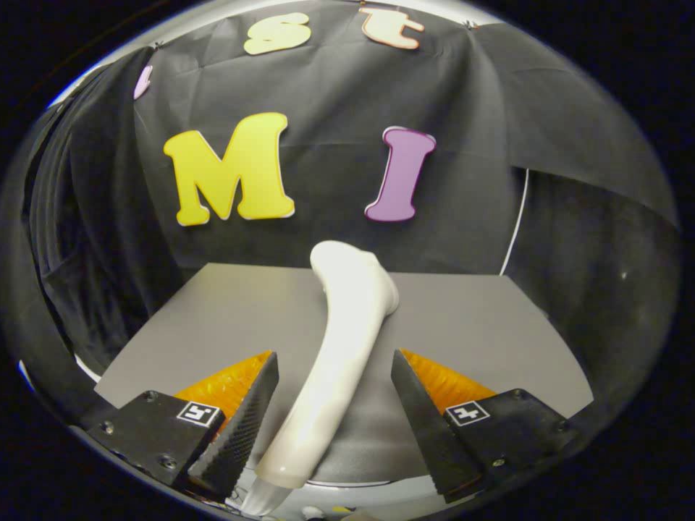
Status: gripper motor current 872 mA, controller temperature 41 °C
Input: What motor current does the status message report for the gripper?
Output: 872 mA
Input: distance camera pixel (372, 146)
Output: Approx. 20 inches
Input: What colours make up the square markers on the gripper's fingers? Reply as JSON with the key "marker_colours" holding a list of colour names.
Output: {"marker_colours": ["black", "white"]}
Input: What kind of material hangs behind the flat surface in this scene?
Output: Dark black fabric
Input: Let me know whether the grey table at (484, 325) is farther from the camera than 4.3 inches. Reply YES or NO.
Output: YES
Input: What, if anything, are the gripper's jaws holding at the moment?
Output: The jaws are open and don't appear to be holding anything.
